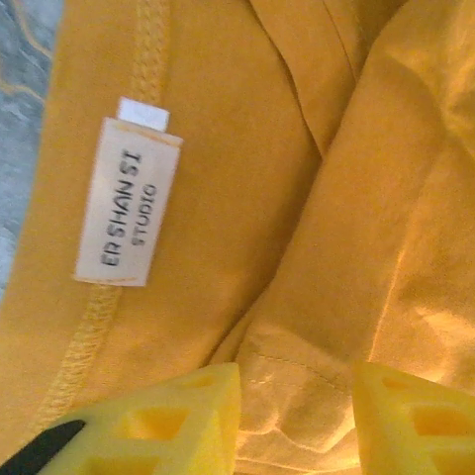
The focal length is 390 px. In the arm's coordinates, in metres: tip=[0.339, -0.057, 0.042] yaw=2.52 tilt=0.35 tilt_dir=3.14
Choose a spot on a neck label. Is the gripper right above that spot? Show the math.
Neck label: pixel (126, 203)
Going straight down, the gripper lands at: (287, 366)
Gap right in the picture ~ -0.036 m
Gap up in the picture ~ 0.043 m
Picture right, in the arm's axes = (cos(yaw), sin(yaw)) = (cos(2.52), sin(2.52)) = (-0.813, 0.582)
Picture up, in the arm's axes = (-sin(yaw), cos(yaw)) = (-0.582, -0.813)
Move = gap right * picture right + gap up * picture up = -0.036 * (-0.813, 0.582) + 0.043 * (-0.582, -0.813) = (0.004, -0.056) m
Goal = tip + move = (0.339, -0.057) + (0.004, -0.056) = (0.343, -0.113) m
Distance to move = sqrt(0.004**2 + (-0.056)**2) = 0.056 m
Lined up (within 0.02 m)? 0.056 >= 0.02, so no
